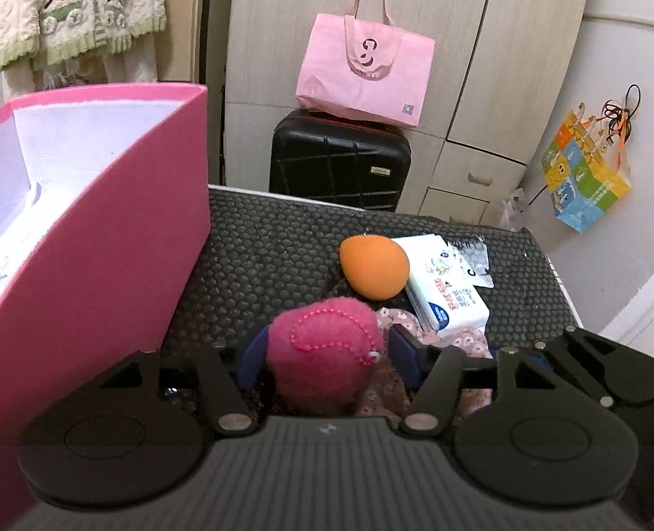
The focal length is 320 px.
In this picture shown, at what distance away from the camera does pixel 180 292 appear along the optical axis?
181mm

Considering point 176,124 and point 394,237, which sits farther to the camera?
point 394,237

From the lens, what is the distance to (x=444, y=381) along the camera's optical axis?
0.078m

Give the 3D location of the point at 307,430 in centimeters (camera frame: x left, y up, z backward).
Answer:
(0.4, -3.2, -5.6)

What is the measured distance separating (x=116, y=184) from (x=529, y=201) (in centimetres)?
114.7

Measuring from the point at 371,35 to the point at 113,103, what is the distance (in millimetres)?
717

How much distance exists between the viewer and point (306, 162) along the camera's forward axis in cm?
74.9

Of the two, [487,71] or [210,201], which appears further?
[487,71]

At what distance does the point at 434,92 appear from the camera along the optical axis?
2.600 feet

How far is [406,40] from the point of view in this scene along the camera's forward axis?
629 mm

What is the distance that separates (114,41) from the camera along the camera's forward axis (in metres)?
0.571

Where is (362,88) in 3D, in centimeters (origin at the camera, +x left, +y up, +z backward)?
(-8.7, 42.8, -68.3)

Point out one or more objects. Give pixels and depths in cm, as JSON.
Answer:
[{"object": "pink tote bag", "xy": [364, 74], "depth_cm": 66.9}, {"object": "orange sponge egg", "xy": [373, 265], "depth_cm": 19.1}, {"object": "white tissue pack", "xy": [445, 286], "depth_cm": 19.4}, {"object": "black bumpy table", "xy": [271, 257], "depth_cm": 22.2}, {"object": "open pink box", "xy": [87, 231], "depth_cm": 7.9}, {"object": "colourful bag", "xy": [586, 180], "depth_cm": 51.8}]

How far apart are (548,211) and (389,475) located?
3.397ft

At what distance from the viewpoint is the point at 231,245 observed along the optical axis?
222 mm

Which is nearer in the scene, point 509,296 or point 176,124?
point 176,124

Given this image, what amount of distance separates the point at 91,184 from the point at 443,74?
94.4cm

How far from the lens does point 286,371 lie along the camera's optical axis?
0.131 metres
